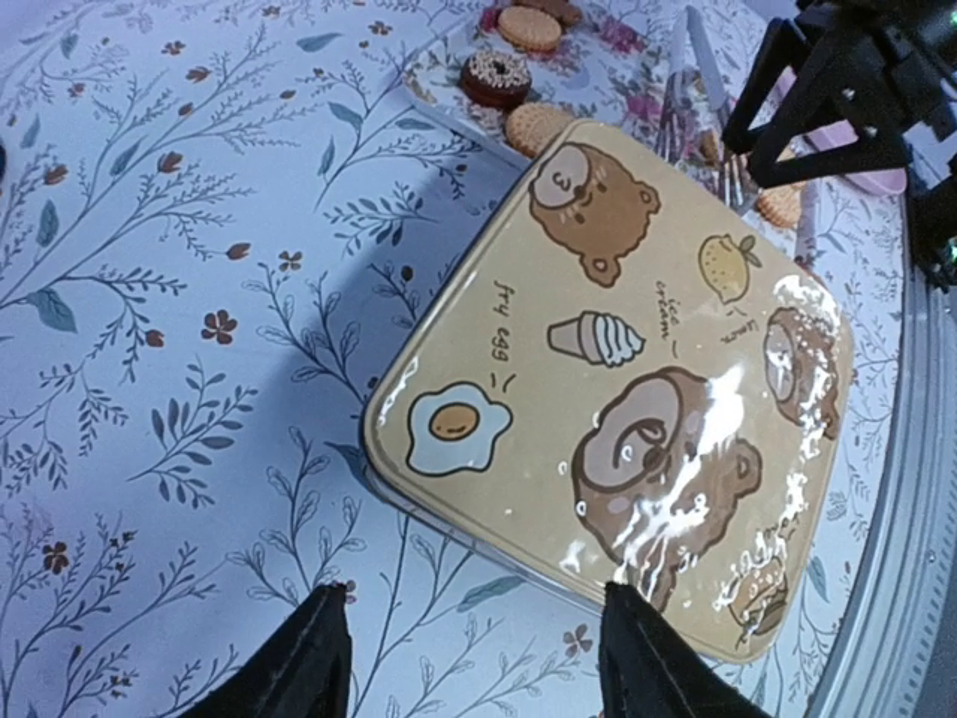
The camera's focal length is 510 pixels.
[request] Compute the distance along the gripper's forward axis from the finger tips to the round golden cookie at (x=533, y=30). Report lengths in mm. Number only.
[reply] 321
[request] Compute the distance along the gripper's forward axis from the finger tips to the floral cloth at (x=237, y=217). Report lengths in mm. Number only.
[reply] 169
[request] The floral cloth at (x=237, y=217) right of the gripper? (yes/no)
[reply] no
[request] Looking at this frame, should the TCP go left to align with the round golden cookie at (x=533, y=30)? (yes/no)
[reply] no
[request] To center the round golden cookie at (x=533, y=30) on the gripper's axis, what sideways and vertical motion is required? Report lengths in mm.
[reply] 41 to the right, 160 up
